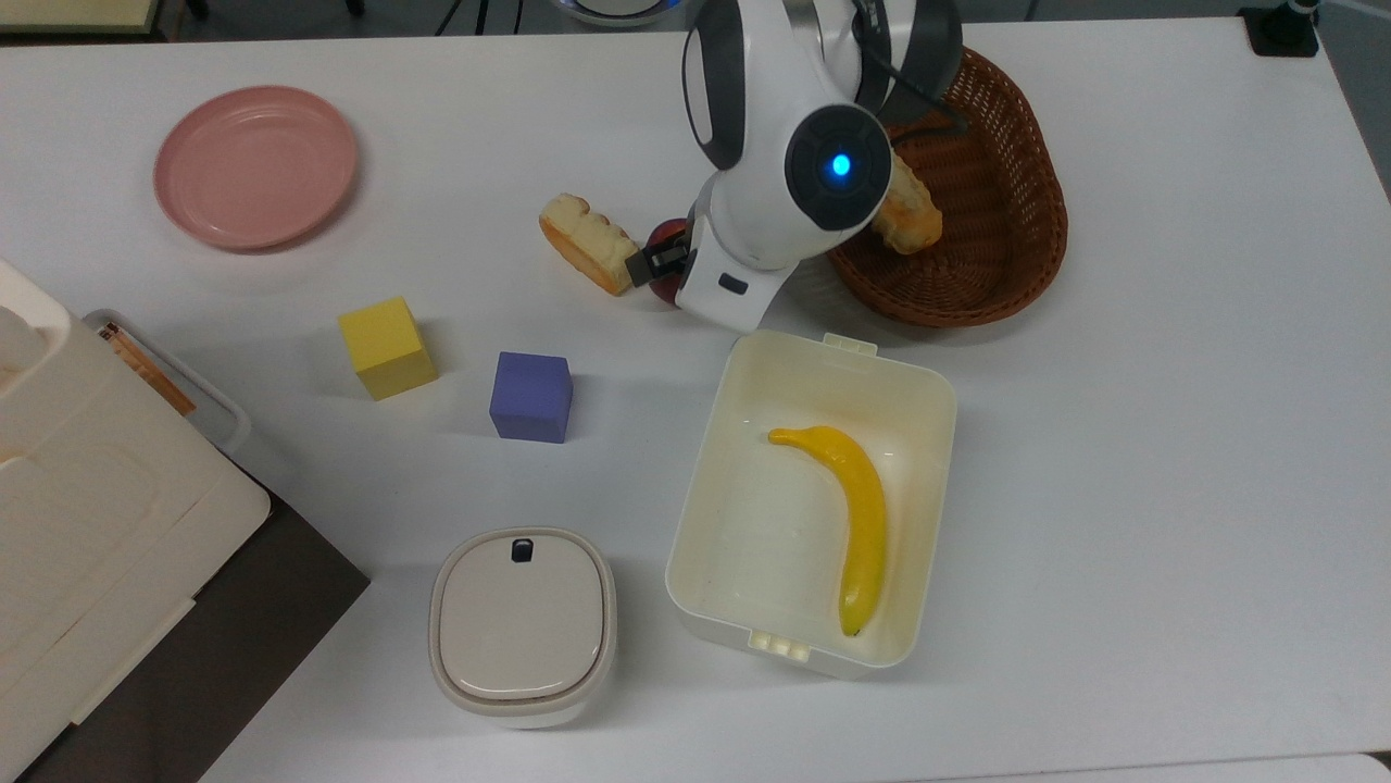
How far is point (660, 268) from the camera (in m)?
0.788
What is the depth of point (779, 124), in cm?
56.8
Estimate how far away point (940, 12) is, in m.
0.616
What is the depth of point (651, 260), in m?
0.788
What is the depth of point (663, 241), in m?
0.829
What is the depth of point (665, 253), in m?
0.792
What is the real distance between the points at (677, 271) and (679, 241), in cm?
4.1
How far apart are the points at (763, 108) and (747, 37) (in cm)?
4.5
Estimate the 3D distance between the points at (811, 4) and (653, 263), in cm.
25.6
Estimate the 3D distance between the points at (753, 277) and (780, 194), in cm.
13.5
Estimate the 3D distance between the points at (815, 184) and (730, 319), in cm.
16.1
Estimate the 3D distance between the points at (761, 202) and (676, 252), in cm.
21.1
